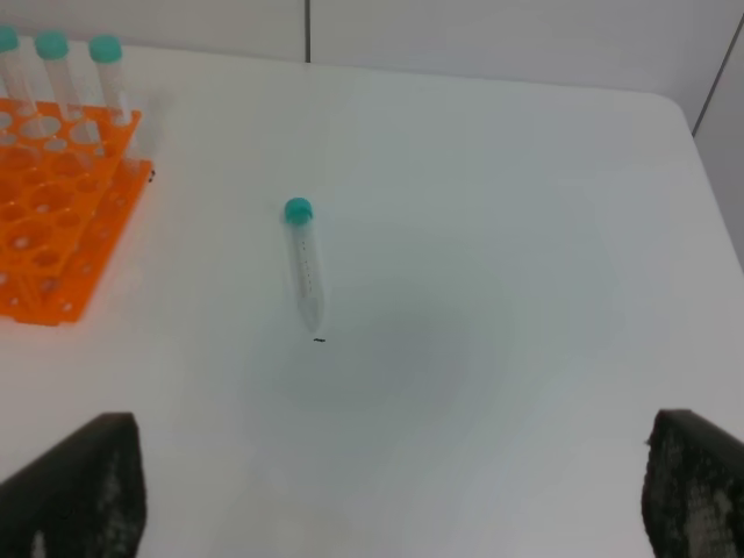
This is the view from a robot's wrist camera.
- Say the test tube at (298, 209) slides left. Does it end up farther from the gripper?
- Yes.
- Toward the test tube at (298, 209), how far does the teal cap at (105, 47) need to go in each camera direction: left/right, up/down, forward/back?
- 119 mm to the right, 100 mm down, 73 mm forward.
